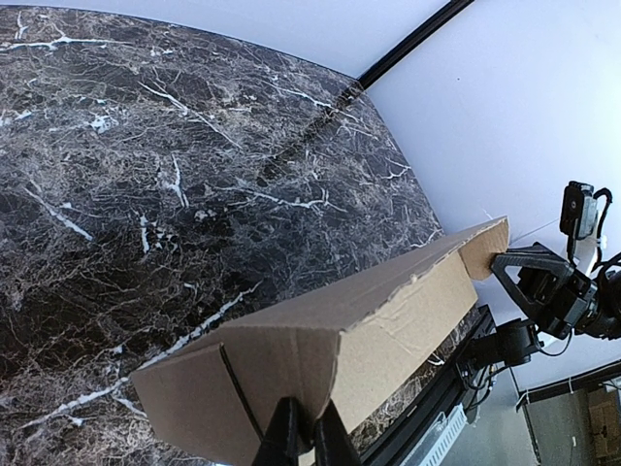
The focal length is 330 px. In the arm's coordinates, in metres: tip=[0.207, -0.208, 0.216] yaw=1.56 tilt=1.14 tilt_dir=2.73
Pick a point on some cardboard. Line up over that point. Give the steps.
Cardboard: at (322, 339)
Where the gripper would land: (268, 413)
Gap right in the image ≈ -0.014 m (measured in the arm's xy plane; from this camera angle, the point appears right of the landing spot)
Gap up in the image ≈ 0.017 m
Image right, in the arm's axes = (cos(yaw), sin(yaw)) = (cos(1.56), sin(1.56)) = (0.011, 1.000)
Image up, in the arm's axes = (-sin(yaw), cos(yaw)) = (-1.000, 0.011)
Move = gap right × image right + gap up × image up = -0.014 × (0.011, 1.000) + 0.017 × (-1.000, 0.011) = (-0.017, -0.014) m
Target = tip + move = (0.207, -0.208) + (-0.017, -0.014) = (0.190, -0.222) m
Distance to move = √((-0.017)² + (-0.014)²) = 0.022 m
Already lined up (within 0.02 m)? 0.022 ≥ 0.02, so no
